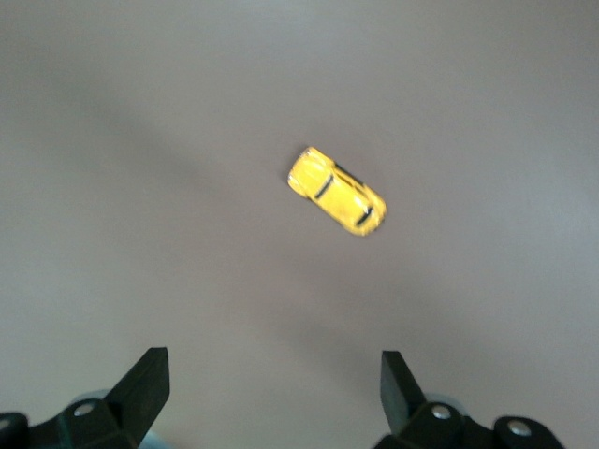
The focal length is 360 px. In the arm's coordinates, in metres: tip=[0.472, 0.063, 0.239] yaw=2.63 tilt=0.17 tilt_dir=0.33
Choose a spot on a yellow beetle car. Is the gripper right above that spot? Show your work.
Yellow beetle car: pixel (316, 177)
Going straight down, the gripper lands at: (314, 227)
Error right in the image ≈ 0.004 m
Error up in the image ≈ 0.058 m
Image right, in the arm's axes = (cos(yaw), sin(yaw)) = (cos(2.63), sin(2.63)) = (-0.872, 0.490)
Image up, in the arm's axes = (-sin(yaw), cos(yaw)) = (-0.490, -0.872)
Move = error right * image right + error up * image up = 0.004 * (-0.872, 0.490) + 0.058 * (-0.490, -0.872) = (-0.032, -0.049) m
Goal = tip + move = (0.472, 0.063) + (-0.032, -0.049) = (0.440, 0.014) m
Length of the move = sqrt((-0.032)^2 + (-0.049)^2) = 0.059 m
Lined up (within 0.02 m)? 0.059 >= 0.02, so no
